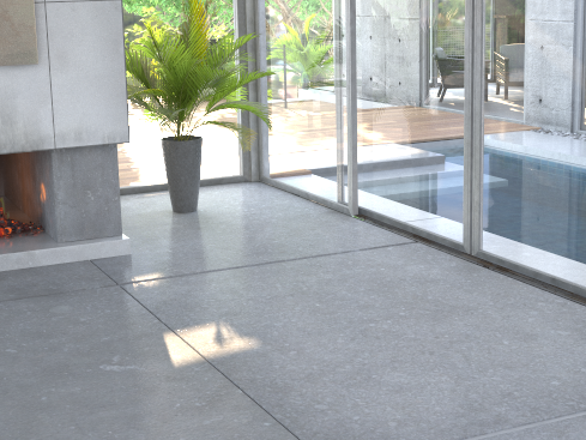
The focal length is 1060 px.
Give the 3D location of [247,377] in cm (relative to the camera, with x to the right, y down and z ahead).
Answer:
(-21, 73, 493)

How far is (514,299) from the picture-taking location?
604 cm

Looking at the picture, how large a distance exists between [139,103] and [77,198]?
165 centimetres

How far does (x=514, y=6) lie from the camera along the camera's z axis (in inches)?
248

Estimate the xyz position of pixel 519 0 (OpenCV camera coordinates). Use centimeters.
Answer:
(133, -129, 626)

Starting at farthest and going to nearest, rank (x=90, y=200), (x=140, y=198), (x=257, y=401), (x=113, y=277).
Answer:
(x=140, y=198) > (x=90, y=200) > (x=113, y=277) > (x=257, y=401)

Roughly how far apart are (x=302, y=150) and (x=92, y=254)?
2.46 metres

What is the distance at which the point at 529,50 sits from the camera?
6231mm

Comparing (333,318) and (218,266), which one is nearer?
(333,318)

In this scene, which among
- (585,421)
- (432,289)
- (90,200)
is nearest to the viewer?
(585,421)

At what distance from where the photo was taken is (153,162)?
9467 millimetres

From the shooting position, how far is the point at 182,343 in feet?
17.8

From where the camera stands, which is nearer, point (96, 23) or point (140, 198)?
point (96, 23)

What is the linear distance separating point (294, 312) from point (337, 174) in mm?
2713

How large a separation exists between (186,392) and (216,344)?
0.65 metres

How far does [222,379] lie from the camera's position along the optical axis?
16.1ft

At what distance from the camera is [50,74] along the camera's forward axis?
22.3 ft

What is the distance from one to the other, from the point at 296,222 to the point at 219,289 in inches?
72.7

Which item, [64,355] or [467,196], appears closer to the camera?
[64,355]

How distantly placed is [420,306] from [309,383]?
1300 millimetres

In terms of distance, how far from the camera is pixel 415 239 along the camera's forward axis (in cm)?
747

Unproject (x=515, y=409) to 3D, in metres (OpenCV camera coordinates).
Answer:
(0.94, 0.80, 4.50)

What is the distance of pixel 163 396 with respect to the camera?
4725mm
